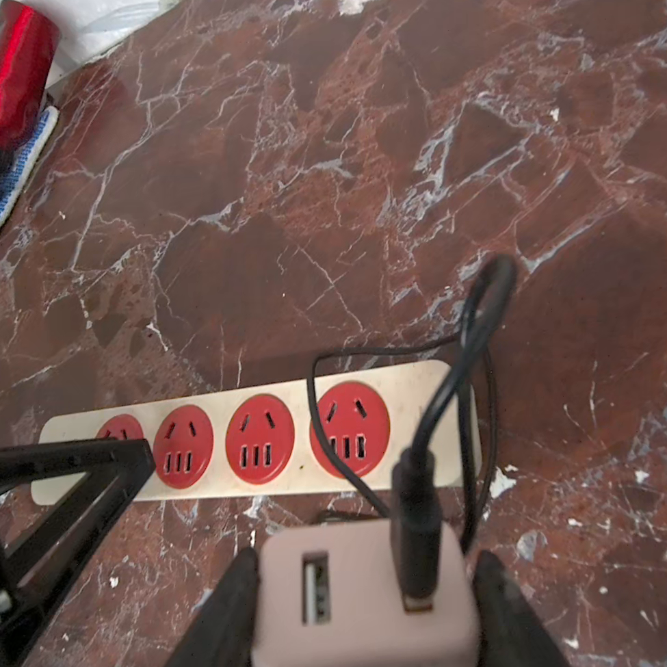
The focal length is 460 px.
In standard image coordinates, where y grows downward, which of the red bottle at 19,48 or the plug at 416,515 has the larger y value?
the plug
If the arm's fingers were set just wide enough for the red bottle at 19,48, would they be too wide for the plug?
yes
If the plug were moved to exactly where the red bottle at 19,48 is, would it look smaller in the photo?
yes
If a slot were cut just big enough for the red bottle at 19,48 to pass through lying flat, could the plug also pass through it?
yes
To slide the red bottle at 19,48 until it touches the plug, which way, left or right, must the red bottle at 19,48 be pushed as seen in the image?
right
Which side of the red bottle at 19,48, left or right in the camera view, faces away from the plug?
left
